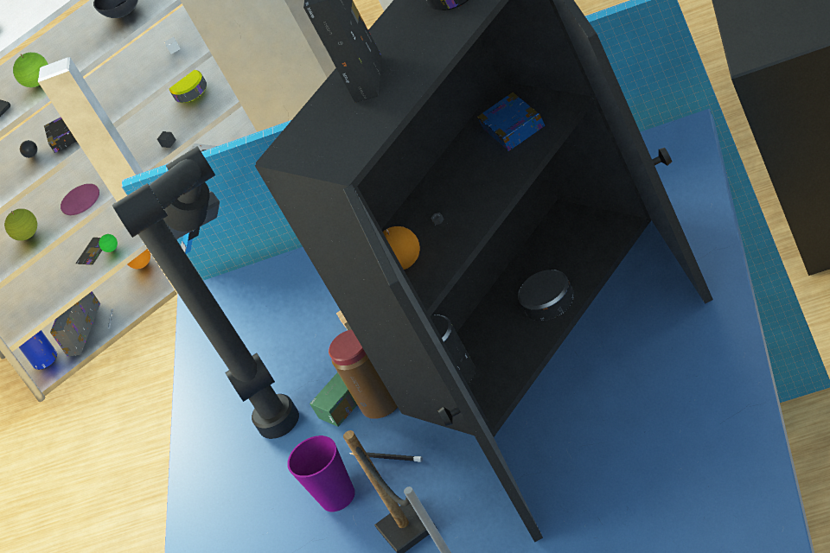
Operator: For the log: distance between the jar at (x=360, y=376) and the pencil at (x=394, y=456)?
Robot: 0.13 metres
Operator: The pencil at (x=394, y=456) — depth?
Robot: 3.50 metres
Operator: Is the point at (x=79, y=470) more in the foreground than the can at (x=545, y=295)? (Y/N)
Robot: N
